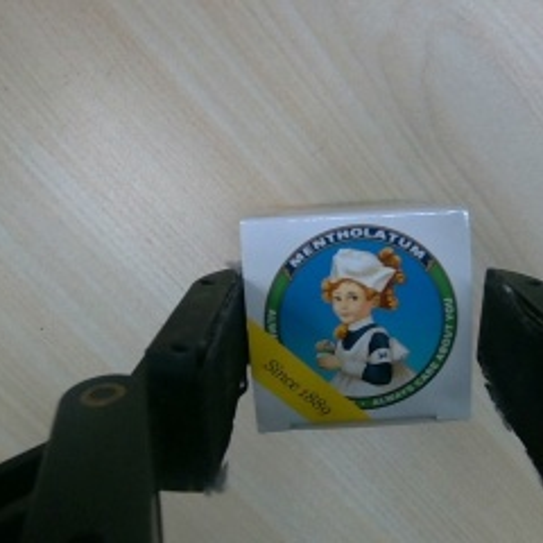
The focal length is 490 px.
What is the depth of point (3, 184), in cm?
15.4
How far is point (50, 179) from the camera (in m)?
0.154
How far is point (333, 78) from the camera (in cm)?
15.1
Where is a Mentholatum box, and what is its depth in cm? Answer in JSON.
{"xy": [356, 272], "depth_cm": 8.8}
